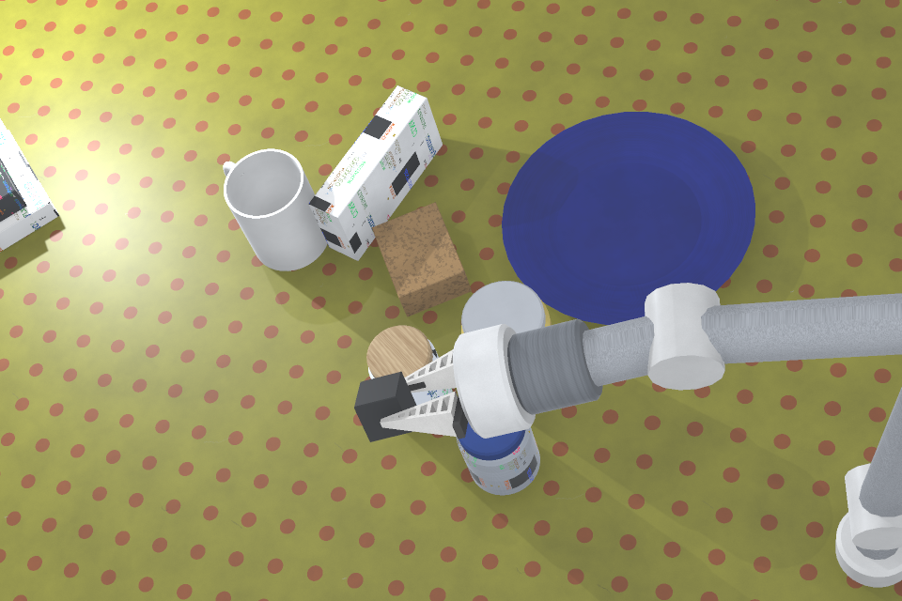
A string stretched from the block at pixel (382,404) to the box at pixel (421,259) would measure 0.48 meters.
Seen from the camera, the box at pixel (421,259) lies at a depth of 1.64 meters.
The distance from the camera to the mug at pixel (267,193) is 1.73 meters.
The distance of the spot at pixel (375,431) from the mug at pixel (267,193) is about 0.60 meters.
